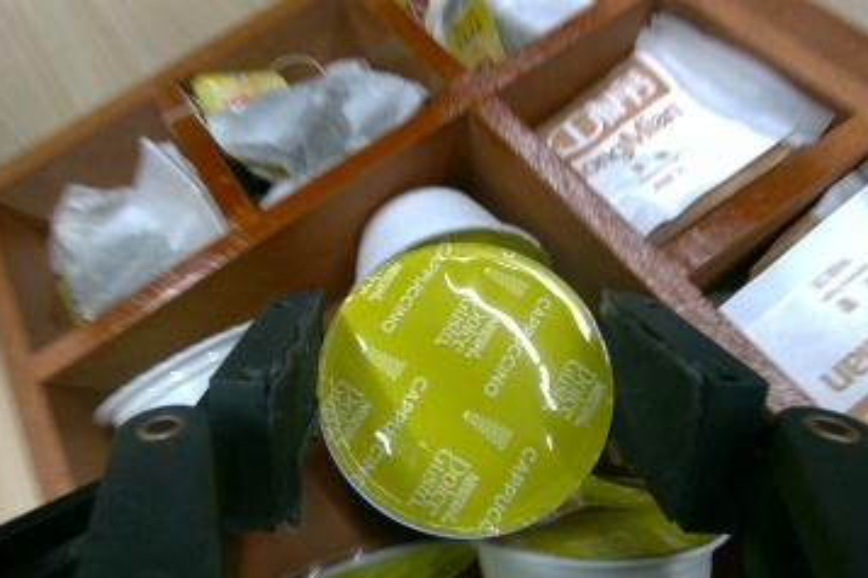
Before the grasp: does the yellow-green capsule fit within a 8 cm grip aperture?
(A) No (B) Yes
B
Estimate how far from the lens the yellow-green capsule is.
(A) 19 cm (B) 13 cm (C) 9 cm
C
